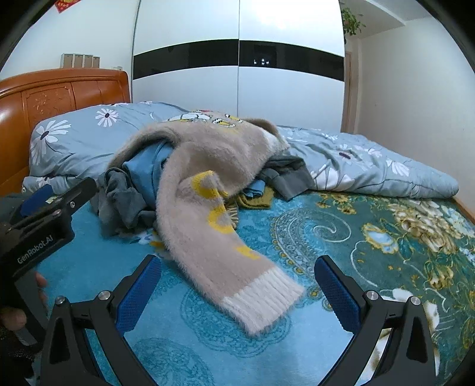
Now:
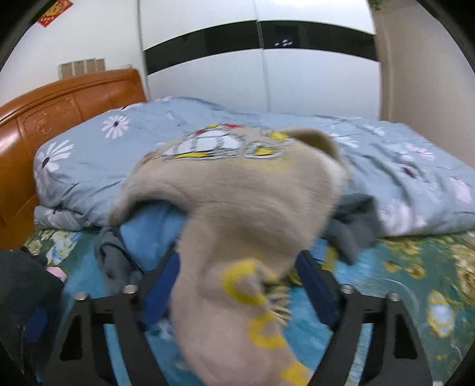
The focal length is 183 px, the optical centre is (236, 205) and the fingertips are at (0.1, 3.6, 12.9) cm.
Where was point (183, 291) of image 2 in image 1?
[167, 184]
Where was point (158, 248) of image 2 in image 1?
[152, 167]
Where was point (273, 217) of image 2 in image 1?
[226, 153]
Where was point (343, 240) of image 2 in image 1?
[277, 182]
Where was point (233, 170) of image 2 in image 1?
[203, 128]
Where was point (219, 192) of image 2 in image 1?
[195, 136]
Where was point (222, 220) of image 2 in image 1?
[195, 151]
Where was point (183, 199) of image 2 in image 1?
[174, 137]
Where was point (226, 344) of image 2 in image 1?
[192, 223]
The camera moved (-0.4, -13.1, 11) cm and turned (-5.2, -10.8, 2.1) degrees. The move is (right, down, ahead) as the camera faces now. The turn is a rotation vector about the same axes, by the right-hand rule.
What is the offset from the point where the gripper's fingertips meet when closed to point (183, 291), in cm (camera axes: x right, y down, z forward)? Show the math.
Match in image 1: (167, 184)
Lens distortion: too large to triangulate
Depth ≈ 15.2 cm
Right of the camera ≈ -4.9 cm
Down from the camera ≈ 8.0 cm
Offset = (right, down, depth) - fingertips = (-4.9, 8.0, 15.2) - (0.1, 3.6, 12.9) = (-5.0, 4.4, 2.3) cm
Between the fingers? no
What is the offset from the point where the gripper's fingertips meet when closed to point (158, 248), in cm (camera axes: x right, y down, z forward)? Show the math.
Match in image 1: (152, 167)
Lens distortion: too large to triangulate
Depth ≈ 17.9 cm
Right of the camera ≈ -8.4 cm
Down from the camera ≈ 4.7 cm
Offset = (right, down, depth) - fingertips = (-8.4, 4.7, 17.9) - (0.1, 3.6, 12.9) = (-8.5, 1.1, 5.0) cm
Between the fingers? no
